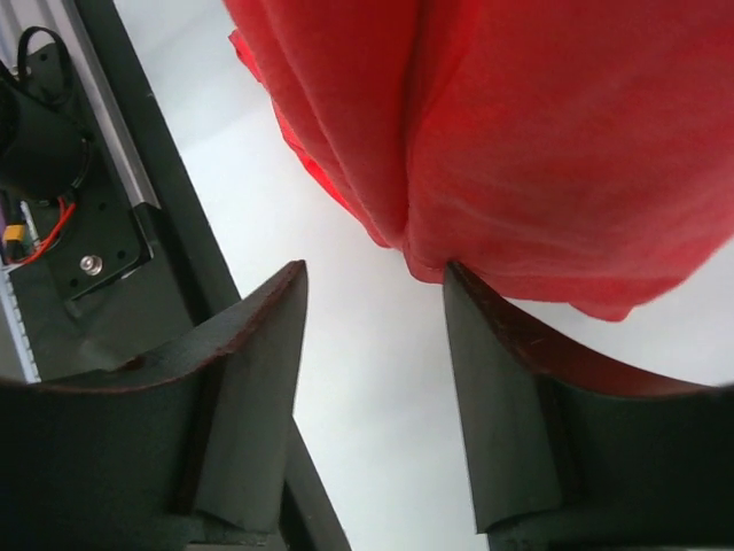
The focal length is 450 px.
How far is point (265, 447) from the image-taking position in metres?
0.10

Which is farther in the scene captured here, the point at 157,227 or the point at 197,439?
the point at 157,227

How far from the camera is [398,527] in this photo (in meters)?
0.25

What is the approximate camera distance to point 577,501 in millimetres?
60

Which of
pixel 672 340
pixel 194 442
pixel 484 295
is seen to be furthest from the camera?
pixel 672 340

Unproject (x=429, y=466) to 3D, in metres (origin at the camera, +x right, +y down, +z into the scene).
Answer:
(0.031, 0.117, 0.258)

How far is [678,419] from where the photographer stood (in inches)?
1.58

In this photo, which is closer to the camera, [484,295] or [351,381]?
[484,295]

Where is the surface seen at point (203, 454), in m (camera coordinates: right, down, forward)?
(-0.027, 0.029, 0.068)

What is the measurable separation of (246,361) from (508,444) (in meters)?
0.05

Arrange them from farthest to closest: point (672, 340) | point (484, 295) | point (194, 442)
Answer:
point (672, 340)
point (484, 295)
point (194, 442)

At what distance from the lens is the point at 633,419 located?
0.153 ft

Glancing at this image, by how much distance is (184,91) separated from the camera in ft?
1.02

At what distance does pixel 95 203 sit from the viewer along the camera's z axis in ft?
0.91

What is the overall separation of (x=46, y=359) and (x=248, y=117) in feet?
0.68

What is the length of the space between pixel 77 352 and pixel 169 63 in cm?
20.8

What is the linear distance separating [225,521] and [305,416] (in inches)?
7.77

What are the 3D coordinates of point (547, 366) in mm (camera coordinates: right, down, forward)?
(28, 16, 73)

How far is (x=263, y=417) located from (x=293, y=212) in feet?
0.65

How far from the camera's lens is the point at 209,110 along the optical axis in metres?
0.30

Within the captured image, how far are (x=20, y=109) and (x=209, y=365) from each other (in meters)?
0.27

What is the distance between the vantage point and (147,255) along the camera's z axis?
0.28 m

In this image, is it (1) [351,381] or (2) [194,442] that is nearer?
(2) [194,442]
